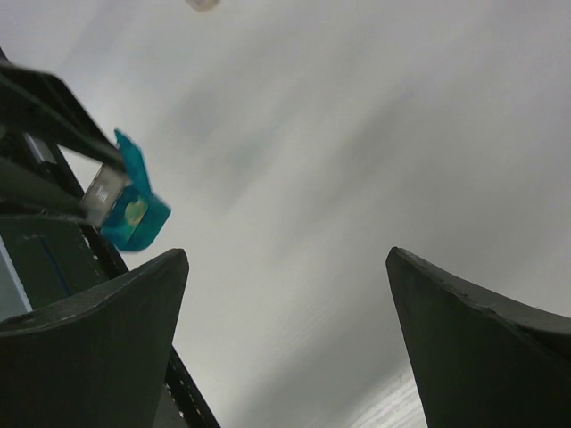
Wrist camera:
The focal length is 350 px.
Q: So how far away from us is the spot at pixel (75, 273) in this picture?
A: 0.433 meters from the camera.
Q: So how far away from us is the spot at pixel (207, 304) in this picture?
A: 0.371 meters from the camera.
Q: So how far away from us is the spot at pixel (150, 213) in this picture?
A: 0.219 meters from the camera.
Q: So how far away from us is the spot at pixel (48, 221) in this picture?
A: 0.461 meters from the camera.
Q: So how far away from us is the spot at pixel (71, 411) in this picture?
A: 0.075 meters from the camera.
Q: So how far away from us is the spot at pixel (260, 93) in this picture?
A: 0.384 meters from the camera.
